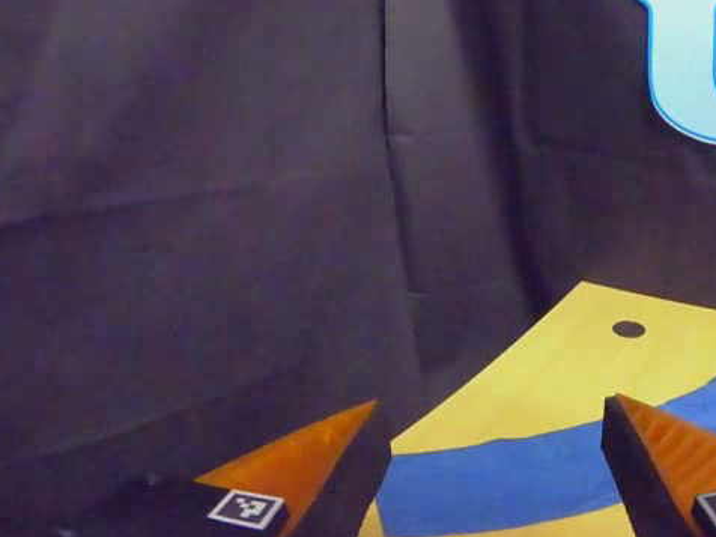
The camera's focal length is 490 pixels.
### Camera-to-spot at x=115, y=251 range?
Depth: 66.7 centimetres.

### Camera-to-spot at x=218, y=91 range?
Depth: 69.1 centimetres.

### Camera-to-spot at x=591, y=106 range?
Depth: 69.4 centimetres.

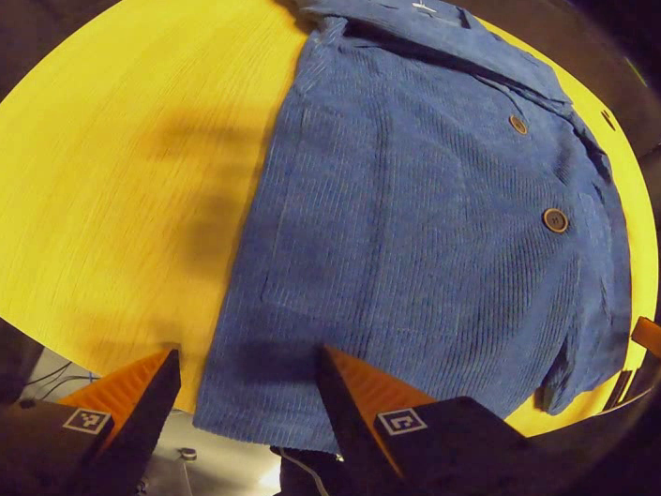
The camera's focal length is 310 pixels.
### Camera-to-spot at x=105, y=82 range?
Depth: 15.3 centimetres.

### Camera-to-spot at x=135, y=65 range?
Depth: 16.3 centimetres.

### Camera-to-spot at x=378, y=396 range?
Depth: 10.1 centimetres.

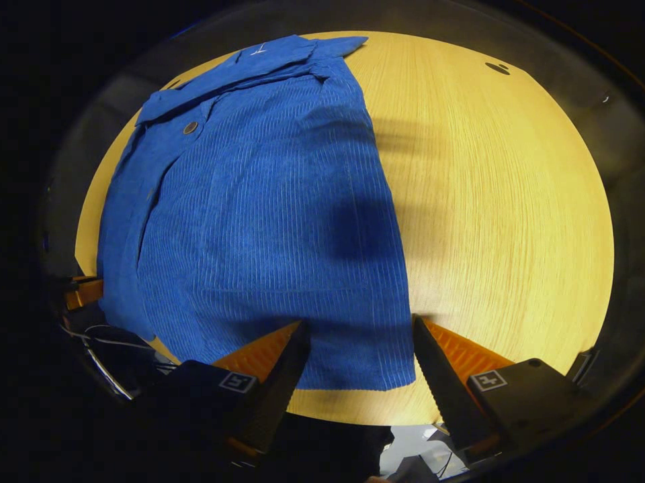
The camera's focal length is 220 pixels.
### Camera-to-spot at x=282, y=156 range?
Depth: 15.7 centimetres.

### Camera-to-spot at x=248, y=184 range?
Depth: 15.8 centimetres.

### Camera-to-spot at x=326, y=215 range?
Depth: 14.3 centimetres.

